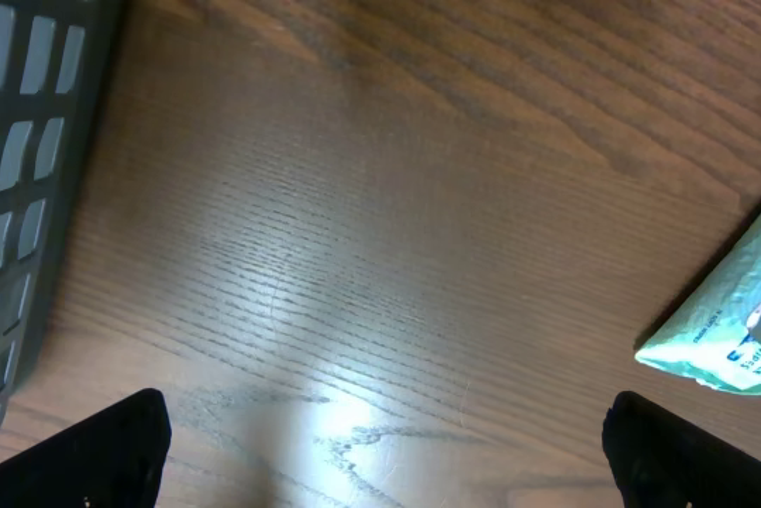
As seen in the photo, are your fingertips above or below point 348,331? Below.
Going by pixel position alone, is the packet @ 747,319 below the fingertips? No.
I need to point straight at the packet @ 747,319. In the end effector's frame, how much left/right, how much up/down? Right: 19.0 cm, down: 6.2 cm.
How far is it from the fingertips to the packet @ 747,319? 23.6 cm.
